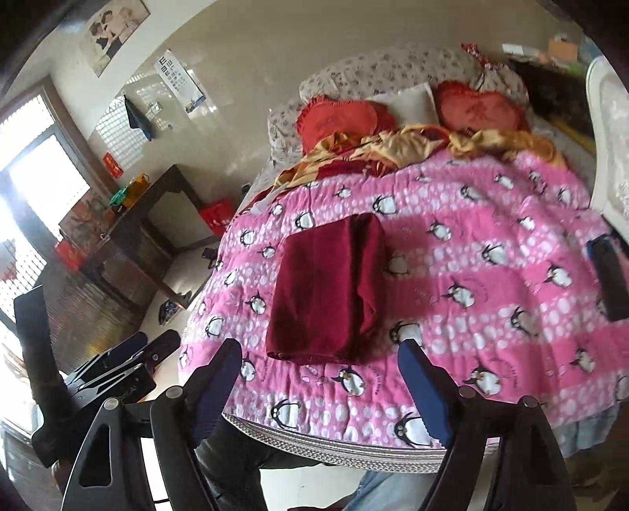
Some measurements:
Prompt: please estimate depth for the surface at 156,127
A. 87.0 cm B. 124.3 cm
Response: B

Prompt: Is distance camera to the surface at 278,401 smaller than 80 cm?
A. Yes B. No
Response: A

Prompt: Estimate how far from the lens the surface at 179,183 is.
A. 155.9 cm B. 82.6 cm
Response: A

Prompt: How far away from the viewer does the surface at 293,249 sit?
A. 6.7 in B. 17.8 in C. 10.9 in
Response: B

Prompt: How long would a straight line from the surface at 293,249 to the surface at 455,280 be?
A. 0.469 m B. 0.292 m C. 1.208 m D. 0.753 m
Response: B

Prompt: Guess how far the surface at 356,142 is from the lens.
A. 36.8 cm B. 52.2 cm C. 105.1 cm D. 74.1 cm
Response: D

